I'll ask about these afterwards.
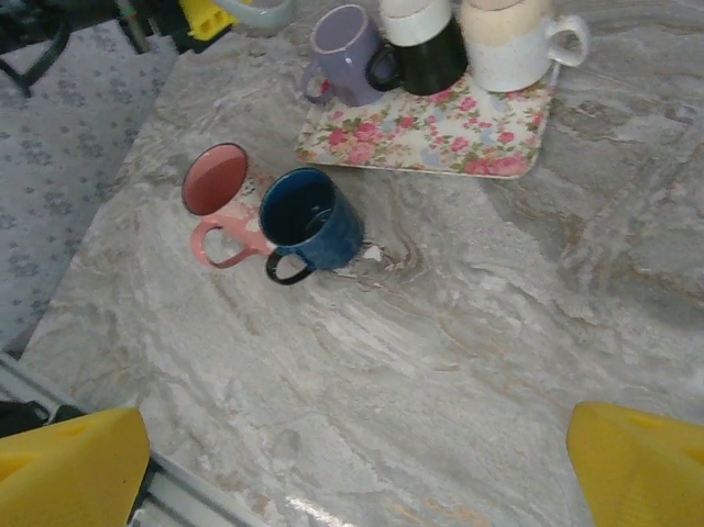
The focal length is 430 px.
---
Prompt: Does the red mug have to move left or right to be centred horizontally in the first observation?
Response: right

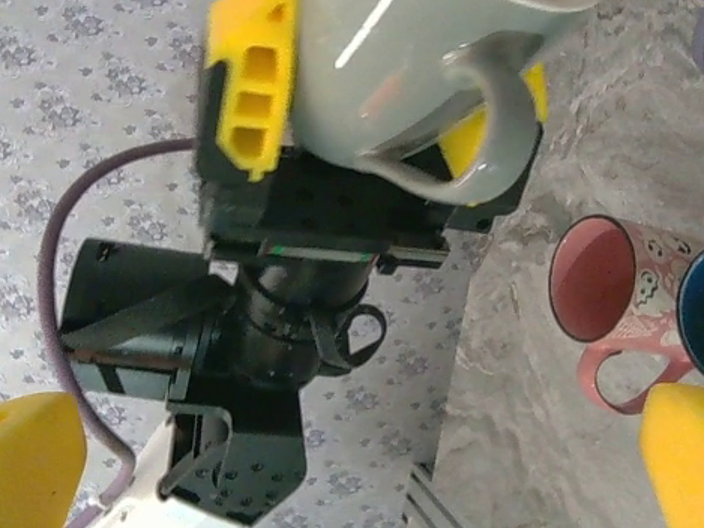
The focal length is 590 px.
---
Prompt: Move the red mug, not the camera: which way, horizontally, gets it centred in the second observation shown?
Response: left

